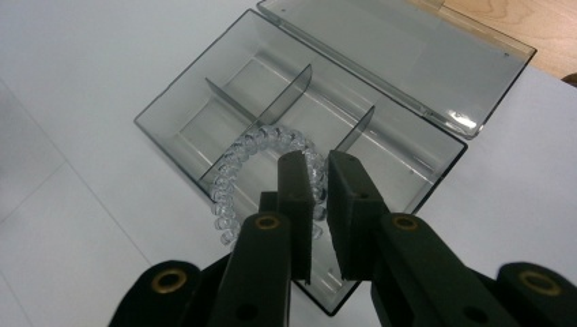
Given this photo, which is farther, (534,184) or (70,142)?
(70,142)

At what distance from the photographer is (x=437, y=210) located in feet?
0.656

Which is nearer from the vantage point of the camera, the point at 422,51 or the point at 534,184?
the point at 534,184

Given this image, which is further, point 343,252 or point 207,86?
point 207,86

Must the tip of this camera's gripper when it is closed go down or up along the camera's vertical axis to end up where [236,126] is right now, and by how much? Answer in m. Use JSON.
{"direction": "up", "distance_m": 0.040}

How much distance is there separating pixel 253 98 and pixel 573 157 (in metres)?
0.232

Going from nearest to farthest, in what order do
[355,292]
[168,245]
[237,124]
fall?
[355,292] < [168,245] < [237,124]

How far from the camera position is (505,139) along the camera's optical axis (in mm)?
207

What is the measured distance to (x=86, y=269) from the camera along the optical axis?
0.226 m

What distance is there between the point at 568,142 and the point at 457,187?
0.081m

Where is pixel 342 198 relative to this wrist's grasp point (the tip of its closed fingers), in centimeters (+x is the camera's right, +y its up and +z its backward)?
(0.7, -0.2, 2.5)

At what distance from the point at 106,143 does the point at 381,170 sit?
23.3cm

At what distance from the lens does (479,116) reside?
21.5cm

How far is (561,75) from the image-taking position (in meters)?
0.235

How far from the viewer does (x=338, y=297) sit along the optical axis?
0.523 ft

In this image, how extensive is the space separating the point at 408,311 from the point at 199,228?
0.186 meters

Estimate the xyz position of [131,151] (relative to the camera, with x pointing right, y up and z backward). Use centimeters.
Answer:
(-13.4, 1.1, -25.2)

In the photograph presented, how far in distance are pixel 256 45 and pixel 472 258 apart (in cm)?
22.7

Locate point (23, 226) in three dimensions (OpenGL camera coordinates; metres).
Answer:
(-0.221, -0.052, -0.246)

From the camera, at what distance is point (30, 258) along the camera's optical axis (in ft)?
0.775

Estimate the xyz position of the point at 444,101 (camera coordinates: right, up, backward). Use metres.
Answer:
(0.119, 0.047, -0.222)

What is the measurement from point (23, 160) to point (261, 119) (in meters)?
0.228

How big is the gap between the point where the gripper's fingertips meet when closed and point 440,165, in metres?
0.135

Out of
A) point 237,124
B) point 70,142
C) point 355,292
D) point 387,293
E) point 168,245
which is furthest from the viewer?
point 70,142

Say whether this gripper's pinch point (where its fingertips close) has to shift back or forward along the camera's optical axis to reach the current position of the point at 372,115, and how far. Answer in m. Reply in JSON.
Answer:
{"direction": "forward", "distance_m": 0.101}

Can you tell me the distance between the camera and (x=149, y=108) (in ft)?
0.686

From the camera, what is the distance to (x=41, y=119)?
0.277m
